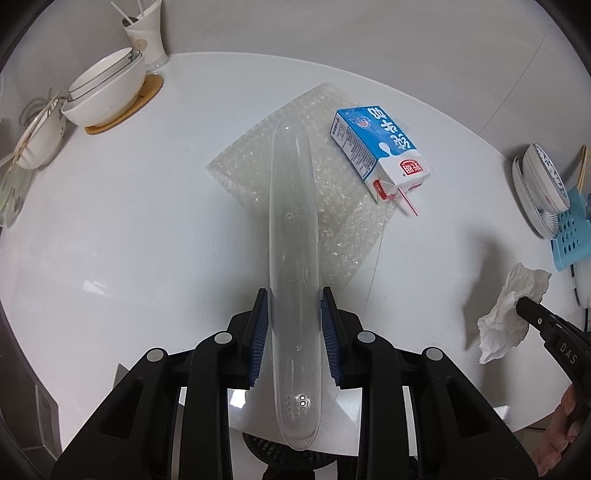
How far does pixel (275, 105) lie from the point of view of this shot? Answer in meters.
0.277

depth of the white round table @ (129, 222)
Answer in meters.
0.205

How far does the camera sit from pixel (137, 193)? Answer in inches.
8.6

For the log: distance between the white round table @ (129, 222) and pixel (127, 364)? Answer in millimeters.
153

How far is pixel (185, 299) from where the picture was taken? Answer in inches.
7.3

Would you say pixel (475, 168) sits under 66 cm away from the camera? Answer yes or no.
Yes

